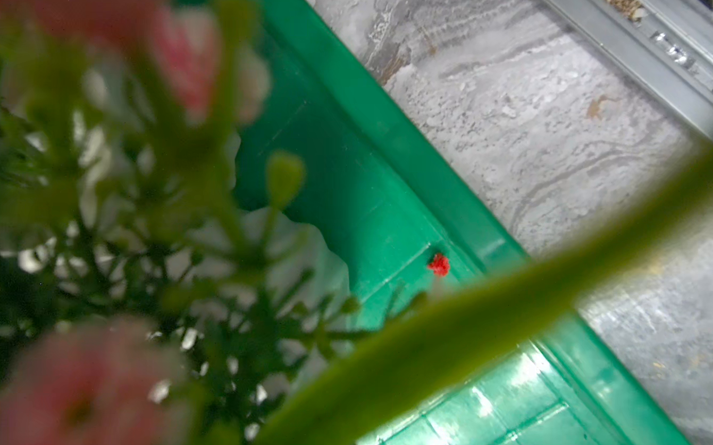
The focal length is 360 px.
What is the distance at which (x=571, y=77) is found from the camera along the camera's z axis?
15.1 centimetres

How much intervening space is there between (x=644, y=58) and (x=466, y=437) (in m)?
0.160

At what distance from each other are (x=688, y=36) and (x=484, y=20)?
0.227 ft

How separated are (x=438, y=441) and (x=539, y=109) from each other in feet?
0.468

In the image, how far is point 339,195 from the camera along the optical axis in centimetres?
16.4

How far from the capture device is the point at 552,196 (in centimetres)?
15.6

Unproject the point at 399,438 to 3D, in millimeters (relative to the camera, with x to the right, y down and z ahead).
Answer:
(19, 97, 174)

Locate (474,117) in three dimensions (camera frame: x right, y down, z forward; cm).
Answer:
(4.7, -4.1, 15.6)

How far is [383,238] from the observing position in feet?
0.538

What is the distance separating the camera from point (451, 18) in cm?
15.3

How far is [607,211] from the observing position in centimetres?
15.5

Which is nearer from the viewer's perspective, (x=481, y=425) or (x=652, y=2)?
(x=652, y=2)

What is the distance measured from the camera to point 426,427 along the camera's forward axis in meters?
0.172

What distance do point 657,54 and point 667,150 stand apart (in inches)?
1.29

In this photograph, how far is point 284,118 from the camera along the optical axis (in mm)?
163

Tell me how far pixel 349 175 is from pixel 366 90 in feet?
0.216

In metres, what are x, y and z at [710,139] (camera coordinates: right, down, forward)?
(0.126, -0.028, 0.149)

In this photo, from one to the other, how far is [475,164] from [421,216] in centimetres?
2.9

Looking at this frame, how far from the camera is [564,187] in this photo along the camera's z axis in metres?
0.156
